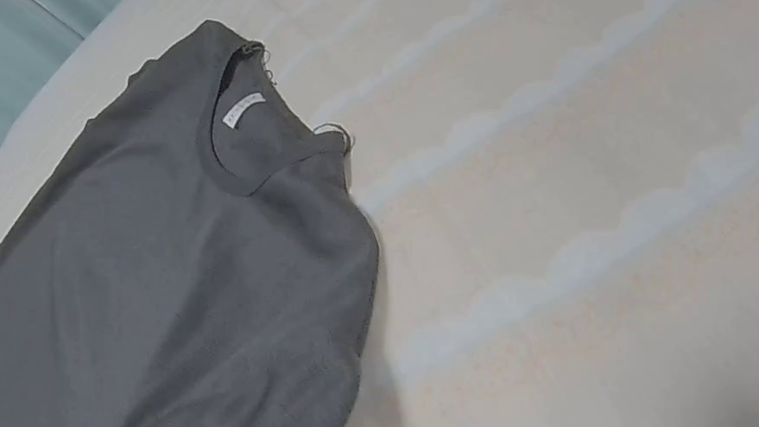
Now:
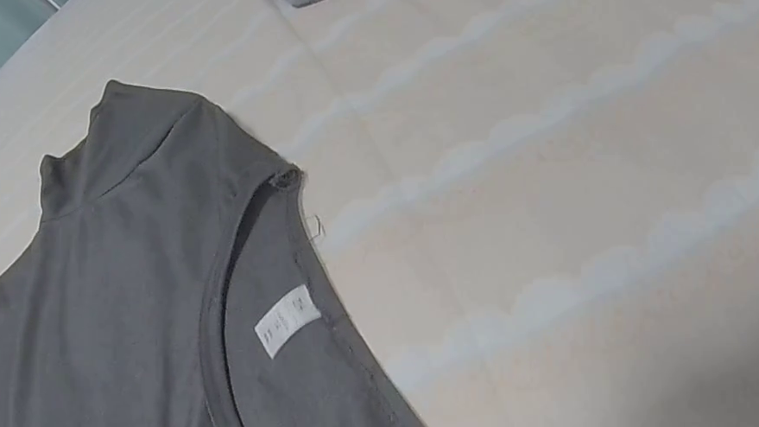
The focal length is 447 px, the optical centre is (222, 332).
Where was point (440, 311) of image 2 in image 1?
[388, 160]
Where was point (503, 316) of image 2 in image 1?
[438, 150]
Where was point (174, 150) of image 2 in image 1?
[182, 109]
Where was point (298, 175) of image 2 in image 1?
[278, 100]
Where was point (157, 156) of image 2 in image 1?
[169, 117]
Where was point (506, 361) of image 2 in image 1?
[442, 179]
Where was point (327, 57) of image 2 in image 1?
[304, 17]
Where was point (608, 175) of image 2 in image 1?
[519, 39]
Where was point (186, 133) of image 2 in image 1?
[192, 95]
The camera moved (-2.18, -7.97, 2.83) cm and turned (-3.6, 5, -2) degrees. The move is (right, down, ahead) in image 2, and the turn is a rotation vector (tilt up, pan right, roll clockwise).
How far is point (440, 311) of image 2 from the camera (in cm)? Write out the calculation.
Same point in image 1: (388, 160)
Lens distortion: too large to triangulate
Depth ≈ 16.1 cm
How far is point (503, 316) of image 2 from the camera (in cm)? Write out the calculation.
Same point in image 1: (438, 150)
Lens distortion: too large to triangulate
Depth ≈ 14.6 cm
